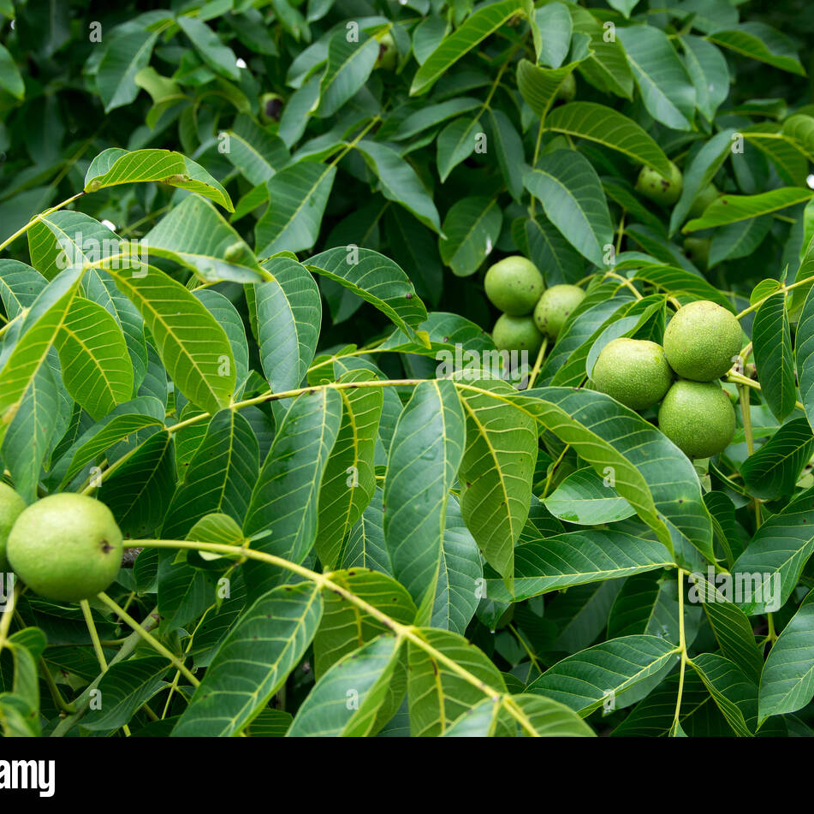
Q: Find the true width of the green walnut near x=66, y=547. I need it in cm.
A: 4.4 cm
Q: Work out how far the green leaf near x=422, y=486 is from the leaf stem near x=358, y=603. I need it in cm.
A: 5.7 cm
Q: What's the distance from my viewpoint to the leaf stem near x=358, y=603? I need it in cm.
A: 46.0 cm
